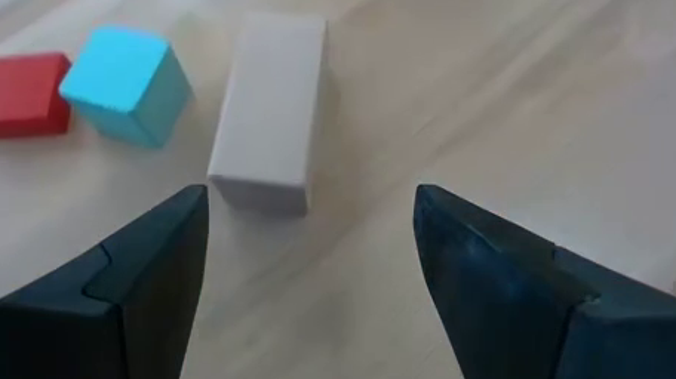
Question: To shift a zoomed-in viewing window from the sharp tan block at pixel (261,157) over to the teal cube at pixel (126,89), would the window move left or right?
Options: left | right
Answer: left

Question: If a tracker's offset is estimated x minus true x (rightward positive), and it put the estimate on the sharp tan block at pixel (261,157) when the truth was the teal cube at pixel (126,89), is the offset positive or negative?
Options: positive | negative
Answer: positive

Question: In a Cartesian frame with y pointing up over the image, would subtracting the y of the teal cube at pixel (126,89) from the y of the sharp tan block at pixel (261,157) give a positive or negative number?
Options: positive | negative
Answer: negative

Question: To crop the teal cube at pixel (126,89) out of the photo while keeping the sharp tan block at pixel (261,157), which edge should you trim from: top or bottom?
Options: bottom | top
Answer: top

